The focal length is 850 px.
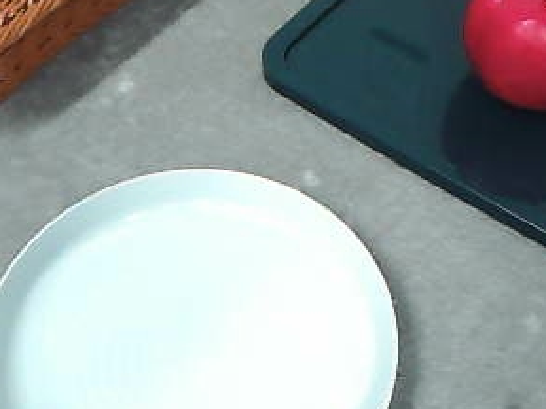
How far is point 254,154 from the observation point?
45.1 centimetres

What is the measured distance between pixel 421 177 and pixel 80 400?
0.199 m

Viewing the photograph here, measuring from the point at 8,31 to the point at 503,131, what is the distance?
0.819 feet

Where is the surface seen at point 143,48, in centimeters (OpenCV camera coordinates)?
(-7.5, -9.1, 50.0)

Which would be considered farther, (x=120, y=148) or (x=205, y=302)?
(x=120, y=148)

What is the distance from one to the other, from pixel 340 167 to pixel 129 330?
137 mm

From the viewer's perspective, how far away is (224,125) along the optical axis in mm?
463

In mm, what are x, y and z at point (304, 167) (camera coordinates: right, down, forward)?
(16, -19, 444)

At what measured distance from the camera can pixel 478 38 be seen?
428 mm

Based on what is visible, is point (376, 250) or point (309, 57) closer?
point (376, 250)

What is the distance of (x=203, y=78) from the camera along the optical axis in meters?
0.484

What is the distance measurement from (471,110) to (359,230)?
9.0 centimetres

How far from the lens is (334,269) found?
0.399 meters

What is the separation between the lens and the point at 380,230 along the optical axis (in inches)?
16.52

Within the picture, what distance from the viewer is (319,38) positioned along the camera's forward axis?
1.616 feet

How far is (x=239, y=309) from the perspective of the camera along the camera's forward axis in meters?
0.393

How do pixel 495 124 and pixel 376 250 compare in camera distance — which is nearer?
pixel 376 250
